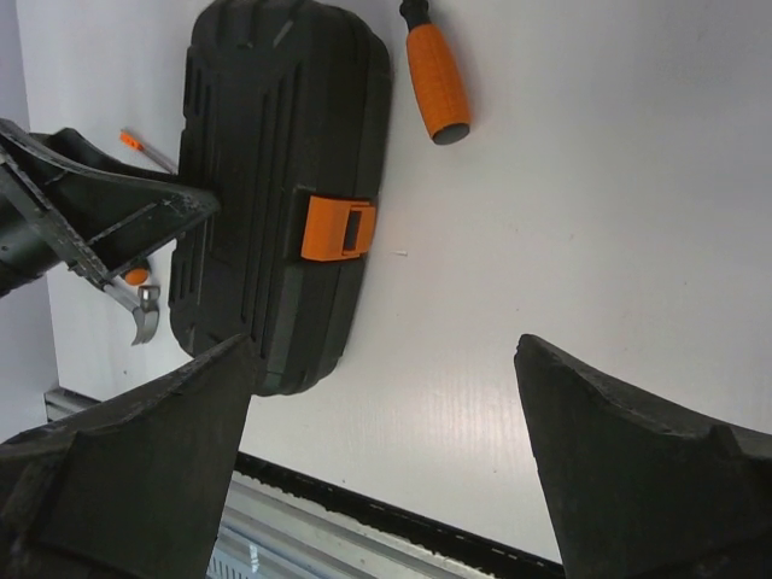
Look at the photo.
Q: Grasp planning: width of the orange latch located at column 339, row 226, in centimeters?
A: Around 3.5 centimeters across.
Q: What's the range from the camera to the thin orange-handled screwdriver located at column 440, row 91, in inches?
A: The depth is 9.9 inches.
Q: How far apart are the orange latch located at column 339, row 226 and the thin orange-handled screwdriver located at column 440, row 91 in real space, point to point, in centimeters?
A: That's roughly 9.3 centimeters.
